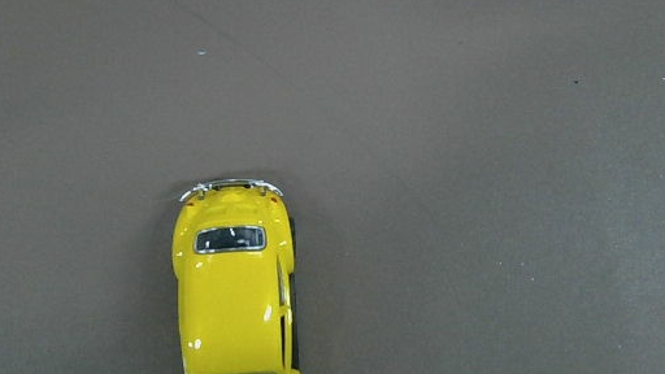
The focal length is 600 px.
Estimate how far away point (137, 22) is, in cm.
25.5
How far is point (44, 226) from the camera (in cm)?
24.3
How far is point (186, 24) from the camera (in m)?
0.26
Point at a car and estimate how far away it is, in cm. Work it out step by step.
Location: (234, 240)
Edge pixels: (179, 328), (296, 323)
Size in pixels = sqrt((296 - 179)**2 + (328 - 323)**2) = 117 px
True size ~ 4.1 cm
Distance = focal length * true size / size in pixels = 600 * 4.1 / 117 = 21.0 cm
